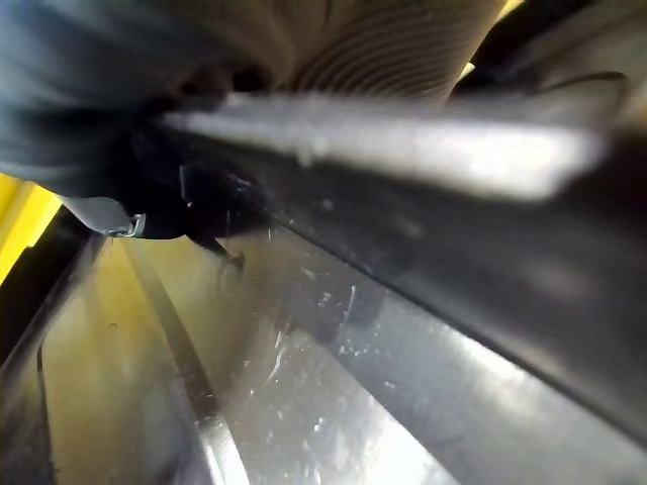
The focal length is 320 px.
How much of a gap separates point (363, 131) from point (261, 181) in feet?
0.074

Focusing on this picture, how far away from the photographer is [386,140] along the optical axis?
2.7 cm

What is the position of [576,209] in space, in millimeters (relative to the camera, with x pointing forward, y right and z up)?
(20, 17, 3)

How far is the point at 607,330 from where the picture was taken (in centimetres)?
4.8

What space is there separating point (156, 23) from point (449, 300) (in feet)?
0.131

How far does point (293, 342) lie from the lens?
0.211 feet

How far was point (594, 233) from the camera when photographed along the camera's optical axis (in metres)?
0.021

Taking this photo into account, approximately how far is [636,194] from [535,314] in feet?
0.044

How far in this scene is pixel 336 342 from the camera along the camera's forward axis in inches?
2.19

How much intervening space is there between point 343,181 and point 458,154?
0.040 ft

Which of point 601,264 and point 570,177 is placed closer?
point 570,177

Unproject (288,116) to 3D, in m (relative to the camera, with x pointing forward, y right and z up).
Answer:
(0.032, -0.002, 0.014)

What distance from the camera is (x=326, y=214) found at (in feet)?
0.137

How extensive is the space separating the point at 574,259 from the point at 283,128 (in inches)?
1.07

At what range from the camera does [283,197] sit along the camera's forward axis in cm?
4.7

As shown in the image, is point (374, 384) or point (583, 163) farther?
point (374, 384)

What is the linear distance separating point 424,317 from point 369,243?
0.037 feet

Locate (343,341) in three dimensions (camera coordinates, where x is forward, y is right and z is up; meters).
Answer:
(0.054, 0.006, -0.014)

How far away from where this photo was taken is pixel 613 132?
0.018m

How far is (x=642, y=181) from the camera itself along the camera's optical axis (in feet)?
0.061
